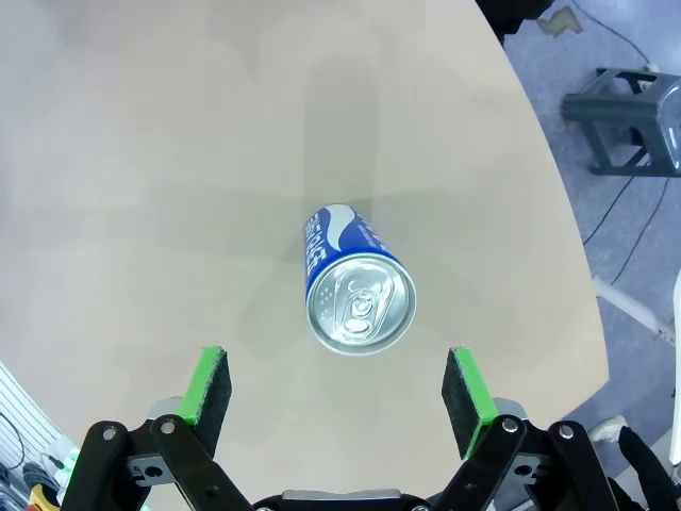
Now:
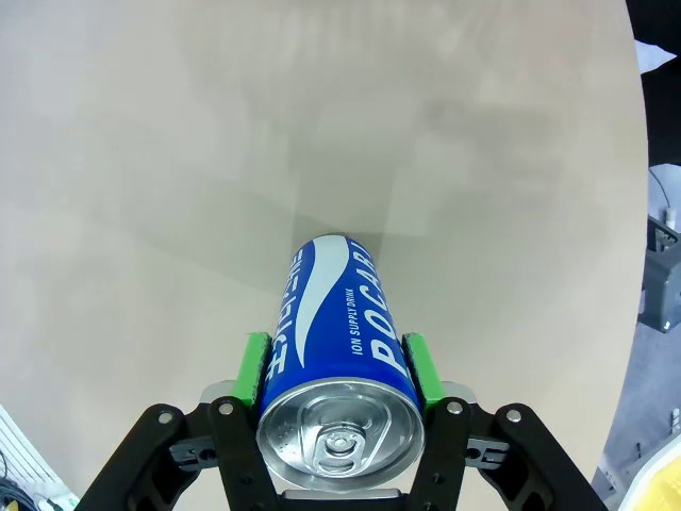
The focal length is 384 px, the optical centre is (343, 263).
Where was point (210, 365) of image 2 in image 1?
[63, 169]
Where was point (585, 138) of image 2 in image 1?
out of view
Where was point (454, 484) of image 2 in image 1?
on the gripper
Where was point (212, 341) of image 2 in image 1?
[60, 147]
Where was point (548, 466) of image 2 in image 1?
on the gripper
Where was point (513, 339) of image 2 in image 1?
[301, 57]
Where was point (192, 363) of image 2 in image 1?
[53, 174]
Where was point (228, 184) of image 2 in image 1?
[53, 38]
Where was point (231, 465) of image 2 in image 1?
on the gripper
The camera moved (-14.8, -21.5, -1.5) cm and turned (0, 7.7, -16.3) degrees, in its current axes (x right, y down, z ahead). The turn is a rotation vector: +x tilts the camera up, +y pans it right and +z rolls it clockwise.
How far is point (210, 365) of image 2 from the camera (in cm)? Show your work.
Match in image 1: (63, 169)
Lens distortion: too large to triangulate
Depth by eye ≈ 24.0 cm
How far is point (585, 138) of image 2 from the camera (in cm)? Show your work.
Match in image 1: out of view, so can't triangulate
Depth by eye ≈ 21.7 cm
